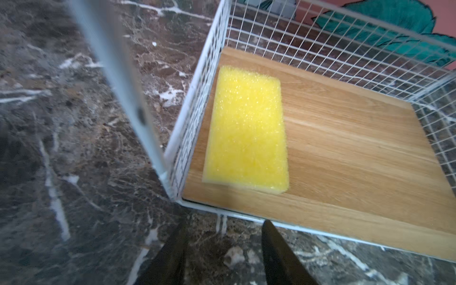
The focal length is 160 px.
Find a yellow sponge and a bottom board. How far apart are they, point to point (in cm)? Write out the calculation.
Yellow sponge: at (246, 128), depth: about 14.5 cm
Bottom board: at (345, 148), depth: about 18.1 cm
Difference across the image: about 11.9 cm
Depth difference = 18.1 - 14.5 = 3.6 cm
Total distance = sqrt(difference across the image^2 + depth difference^2) = sqrt(11.9^2 + 3.6^2) = 12.4 cm
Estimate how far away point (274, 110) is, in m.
0.160
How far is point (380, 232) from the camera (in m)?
0.145
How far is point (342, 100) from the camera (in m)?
0.215
